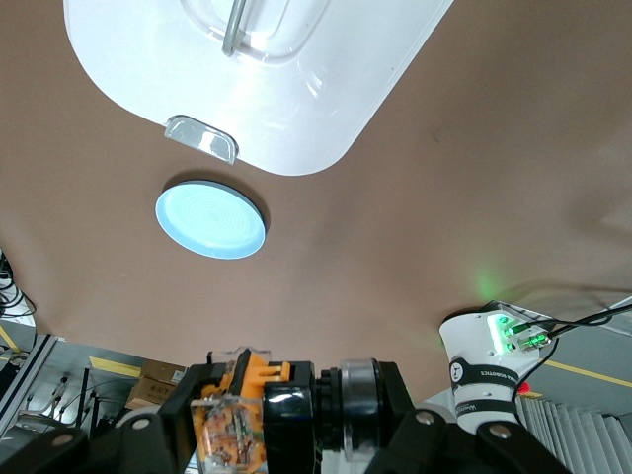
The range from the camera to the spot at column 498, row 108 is 46 cm.
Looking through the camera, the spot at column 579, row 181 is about 52 cm away.
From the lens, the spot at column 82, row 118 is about 54 cm away.
